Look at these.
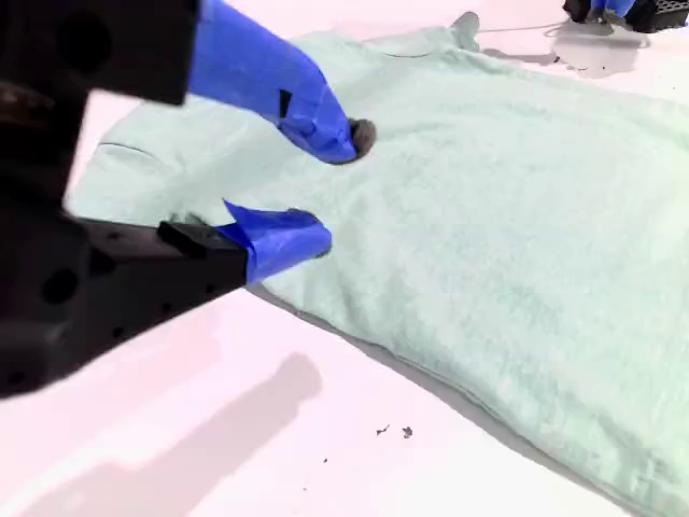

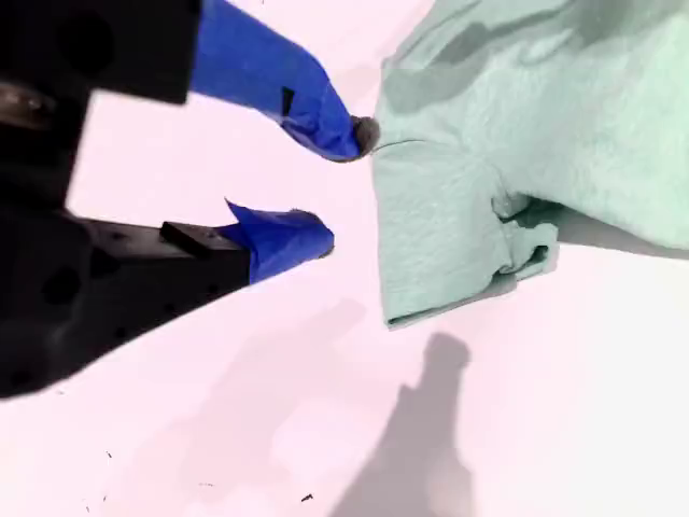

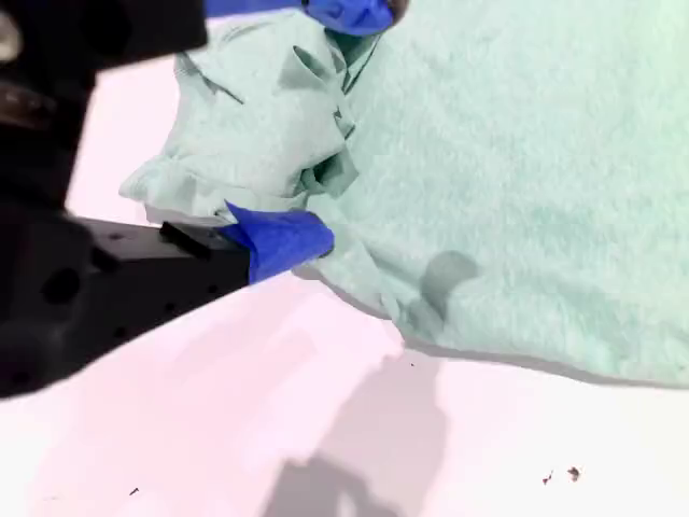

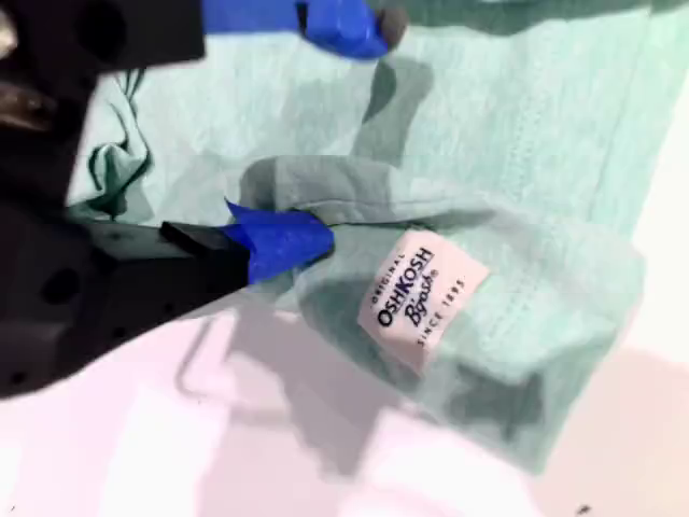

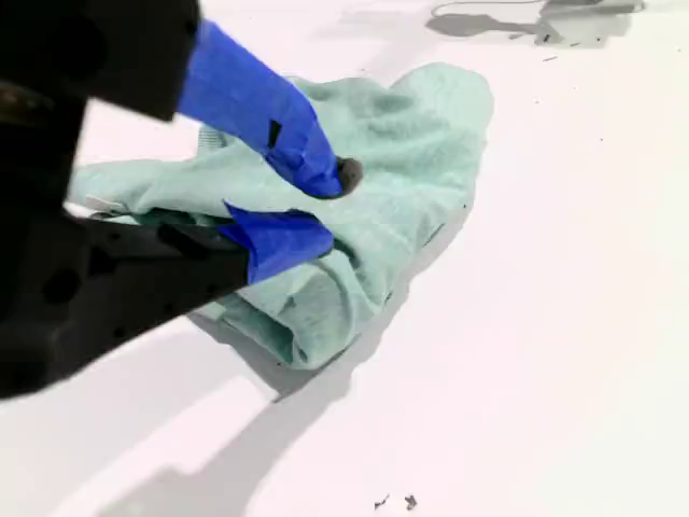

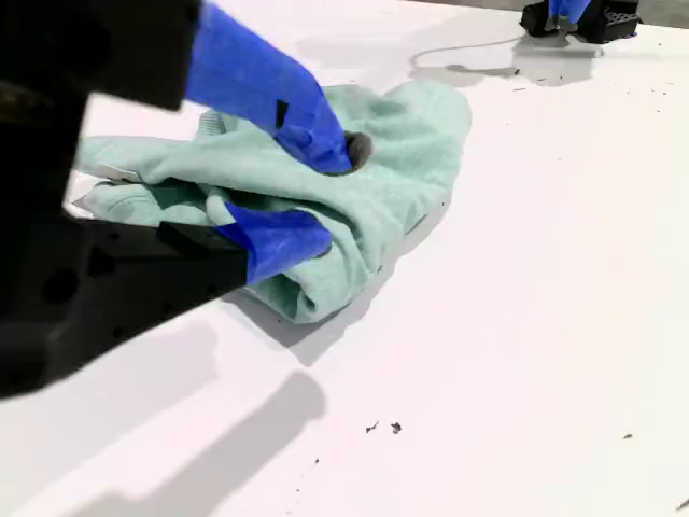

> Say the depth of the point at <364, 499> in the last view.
about 11.9 centimetres
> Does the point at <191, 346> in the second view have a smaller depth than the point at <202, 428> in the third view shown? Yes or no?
no
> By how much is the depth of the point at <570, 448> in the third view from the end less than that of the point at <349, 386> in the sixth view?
4.9 centimetres
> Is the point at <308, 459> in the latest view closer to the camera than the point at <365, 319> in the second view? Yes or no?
yes
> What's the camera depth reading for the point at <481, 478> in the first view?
about 12.4 centimetres
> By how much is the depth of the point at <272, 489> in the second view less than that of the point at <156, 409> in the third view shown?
3.1 centimetres
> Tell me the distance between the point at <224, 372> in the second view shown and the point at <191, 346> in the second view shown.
about 3.7 centimetres
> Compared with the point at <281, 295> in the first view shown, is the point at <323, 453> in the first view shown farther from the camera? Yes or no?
no
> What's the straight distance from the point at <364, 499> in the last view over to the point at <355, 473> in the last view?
about 0.7 centimetres
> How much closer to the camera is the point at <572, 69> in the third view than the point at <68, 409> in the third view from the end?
4.8 centimetres
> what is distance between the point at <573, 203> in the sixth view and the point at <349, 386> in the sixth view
about 14.2 centimetres
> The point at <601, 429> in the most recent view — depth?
about 13.3 centimetres
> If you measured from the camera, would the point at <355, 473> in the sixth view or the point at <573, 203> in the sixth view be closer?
the point at <355, 473> in the sixth view
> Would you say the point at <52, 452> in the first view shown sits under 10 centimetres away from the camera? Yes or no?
no
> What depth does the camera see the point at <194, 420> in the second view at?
about 21.5 centimetres
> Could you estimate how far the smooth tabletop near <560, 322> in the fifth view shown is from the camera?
about 16.5 centimetres
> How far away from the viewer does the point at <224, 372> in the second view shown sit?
about 21.7 centimetres
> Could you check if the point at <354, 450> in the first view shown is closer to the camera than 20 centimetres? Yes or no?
yes
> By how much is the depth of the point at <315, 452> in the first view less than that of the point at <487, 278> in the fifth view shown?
5.7 centimetres
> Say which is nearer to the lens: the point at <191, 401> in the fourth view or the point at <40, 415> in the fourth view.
the point at <191, 401> in the fourth view
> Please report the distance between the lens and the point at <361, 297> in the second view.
about 18.7 centimetres
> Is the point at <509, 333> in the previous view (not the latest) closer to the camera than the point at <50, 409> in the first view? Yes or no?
no
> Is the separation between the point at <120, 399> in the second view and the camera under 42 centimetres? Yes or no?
yes
